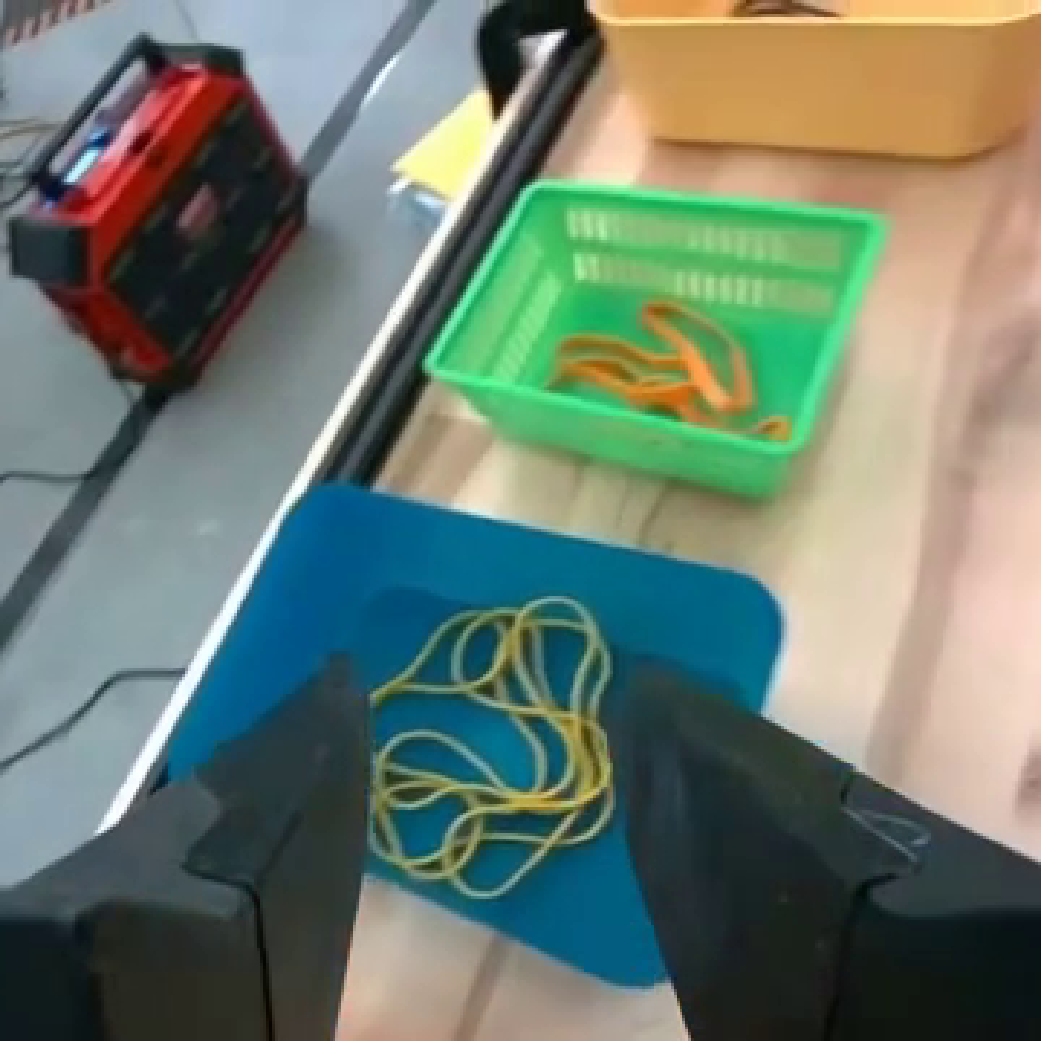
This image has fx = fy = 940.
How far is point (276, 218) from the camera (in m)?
1.788
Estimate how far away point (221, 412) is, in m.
1.700
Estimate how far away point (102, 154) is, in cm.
154.0
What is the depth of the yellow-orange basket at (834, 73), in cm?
38.9
